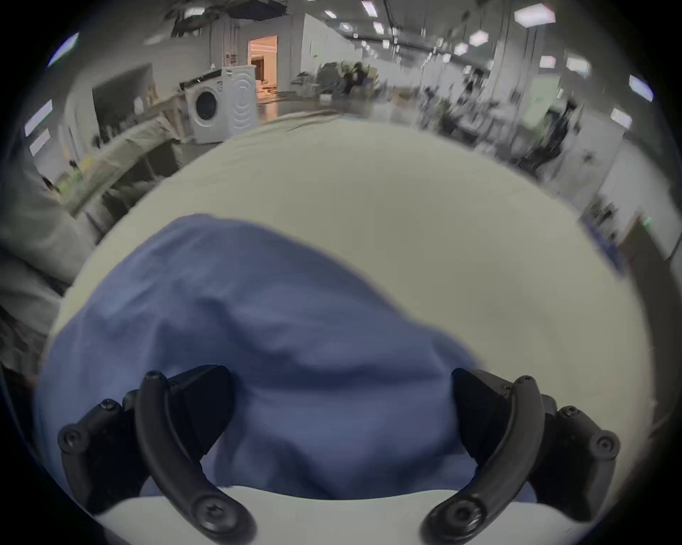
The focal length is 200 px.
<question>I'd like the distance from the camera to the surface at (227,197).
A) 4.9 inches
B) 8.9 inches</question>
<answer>B)</answer>
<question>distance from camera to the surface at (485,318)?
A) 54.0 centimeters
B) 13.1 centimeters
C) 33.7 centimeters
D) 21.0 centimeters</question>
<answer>B)</answer>
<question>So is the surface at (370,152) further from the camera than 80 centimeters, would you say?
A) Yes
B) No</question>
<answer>B)</answer>
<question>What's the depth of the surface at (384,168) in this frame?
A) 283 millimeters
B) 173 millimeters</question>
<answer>A)</answer>
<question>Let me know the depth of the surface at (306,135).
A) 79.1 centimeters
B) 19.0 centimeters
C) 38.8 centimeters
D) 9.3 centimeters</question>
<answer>C)</answer>
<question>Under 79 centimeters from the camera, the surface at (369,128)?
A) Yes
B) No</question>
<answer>A)</answer>
